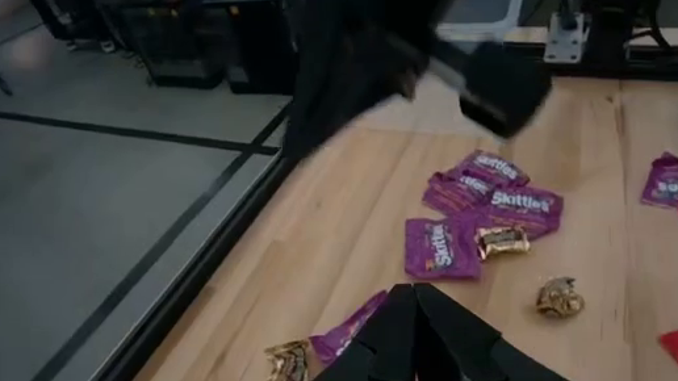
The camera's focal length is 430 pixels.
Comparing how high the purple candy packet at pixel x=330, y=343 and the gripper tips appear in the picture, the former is lower.
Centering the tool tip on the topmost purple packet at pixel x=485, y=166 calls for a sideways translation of 12.2 centimetres to the right.
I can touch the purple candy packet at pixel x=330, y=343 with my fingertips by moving 4.4 centimetres to the left, 16.0 centimetres down and 21.2 centimetres forward.
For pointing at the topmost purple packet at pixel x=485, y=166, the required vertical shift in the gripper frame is down.
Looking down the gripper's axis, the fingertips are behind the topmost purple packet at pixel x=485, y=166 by 38.9 centimetres.
